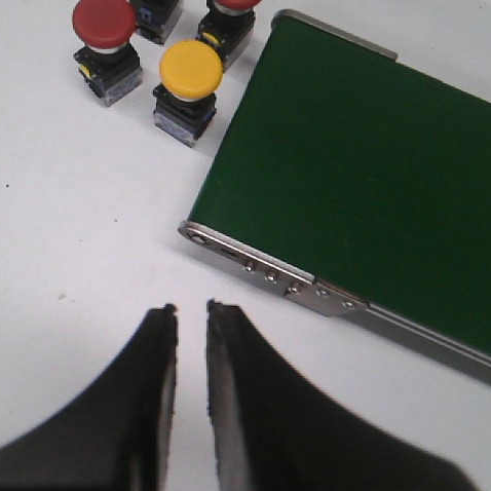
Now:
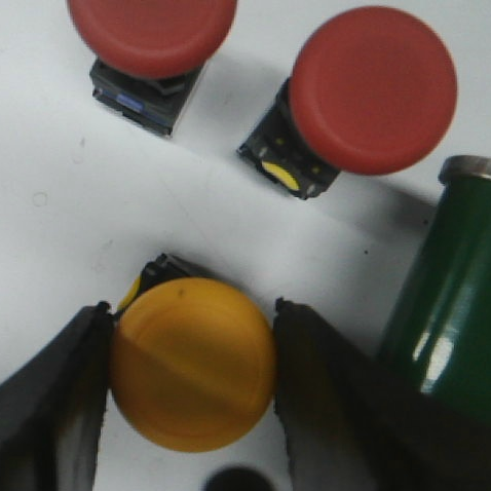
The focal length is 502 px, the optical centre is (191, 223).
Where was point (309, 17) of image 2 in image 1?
out of view
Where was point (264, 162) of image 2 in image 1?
[203, 33]
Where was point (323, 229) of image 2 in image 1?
[239, 88]
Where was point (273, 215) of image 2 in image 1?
hidden
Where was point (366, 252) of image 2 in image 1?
hidden
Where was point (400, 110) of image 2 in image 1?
out of view
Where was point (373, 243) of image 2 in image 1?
hidden
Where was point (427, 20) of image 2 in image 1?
out of view
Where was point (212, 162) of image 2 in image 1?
hidden
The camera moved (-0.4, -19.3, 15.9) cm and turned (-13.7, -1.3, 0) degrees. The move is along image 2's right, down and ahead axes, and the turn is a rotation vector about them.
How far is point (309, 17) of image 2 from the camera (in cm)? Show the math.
In image 1: out of view, so can't triangulate
Depth by eye ≈ 19.1 cm
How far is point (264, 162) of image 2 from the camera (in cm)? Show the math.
In image 1: (203, 33)
Lens distortion: small
With the camera's turn undone = (203, 33) rotated by (13.7, 1.3, 0) degrees = (217, -121)
Parallax in y = -121 - 162 = -283 px
Pixels from centre = -121 - 223 = -344 px
Depth = (focal length · move down - pixels from centre · move ahead) / parallax = (502 · (-19.3) - (-344) · 15.9) / (-283) = (-9688.6 - (-5469.6)) / (-283) = -4219 / (-283) = 14.9 cm
